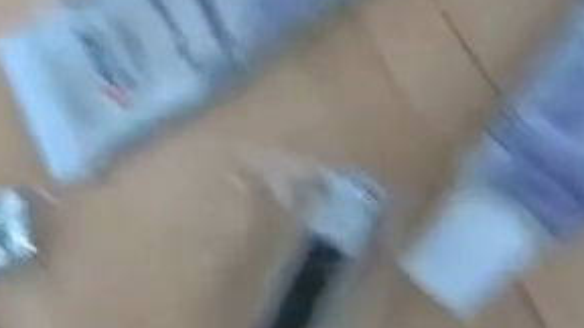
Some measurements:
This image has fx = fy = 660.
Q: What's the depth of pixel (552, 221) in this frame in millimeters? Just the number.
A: 125
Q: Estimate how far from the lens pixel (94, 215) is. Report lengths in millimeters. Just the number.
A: 143
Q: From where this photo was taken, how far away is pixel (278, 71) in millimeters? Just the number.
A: 143
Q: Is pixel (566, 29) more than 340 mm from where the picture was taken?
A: Nope
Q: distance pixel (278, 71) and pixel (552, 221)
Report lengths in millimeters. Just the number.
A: 59
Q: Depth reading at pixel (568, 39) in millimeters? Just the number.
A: 131
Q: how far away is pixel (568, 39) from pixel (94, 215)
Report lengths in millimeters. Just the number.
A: 99
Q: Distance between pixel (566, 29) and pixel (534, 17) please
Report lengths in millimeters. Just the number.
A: 7
